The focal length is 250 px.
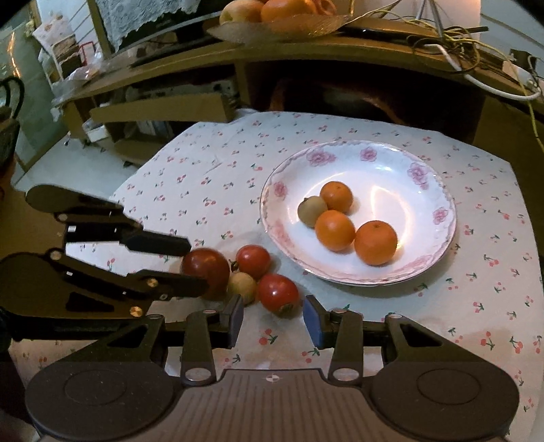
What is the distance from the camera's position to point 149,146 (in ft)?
2.350

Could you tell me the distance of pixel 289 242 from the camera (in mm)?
211

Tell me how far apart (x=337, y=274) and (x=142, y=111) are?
60.8 centimetres

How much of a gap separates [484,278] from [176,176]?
0.388 meters

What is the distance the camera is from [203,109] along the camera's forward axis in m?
0.415

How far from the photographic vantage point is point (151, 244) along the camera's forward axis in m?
0.178

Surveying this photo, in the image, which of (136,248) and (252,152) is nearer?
(136,248)

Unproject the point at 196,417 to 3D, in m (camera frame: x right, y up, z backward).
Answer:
(-0.016, -0.036, -0.041)

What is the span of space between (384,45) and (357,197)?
24.8cm

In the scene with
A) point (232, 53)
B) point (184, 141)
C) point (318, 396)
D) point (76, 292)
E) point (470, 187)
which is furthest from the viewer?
point (184, 141)

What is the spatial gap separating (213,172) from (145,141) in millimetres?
611

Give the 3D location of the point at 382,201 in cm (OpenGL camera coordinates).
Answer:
(10.9, 3.9, -23.4)

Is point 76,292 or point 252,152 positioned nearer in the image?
point 76,292

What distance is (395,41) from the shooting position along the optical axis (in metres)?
0.284

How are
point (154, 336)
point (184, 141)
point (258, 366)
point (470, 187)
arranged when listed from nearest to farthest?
point (154, 336) < point (258, 366) < point (470, 187) < point (184, 141)

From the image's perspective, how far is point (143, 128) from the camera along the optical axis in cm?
75.8

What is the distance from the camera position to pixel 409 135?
11.78 inches

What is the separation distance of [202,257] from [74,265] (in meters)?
0.102

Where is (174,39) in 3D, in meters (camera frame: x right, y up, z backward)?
(-0.374, 0.755, -0.671)

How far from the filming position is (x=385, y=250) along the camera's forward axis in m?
0.177

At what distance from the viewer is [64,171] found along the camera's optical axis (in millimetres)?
1143

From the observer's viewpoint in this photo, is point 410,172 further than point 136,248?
Yes

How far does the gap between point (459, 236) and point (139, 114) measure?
2.281 feet
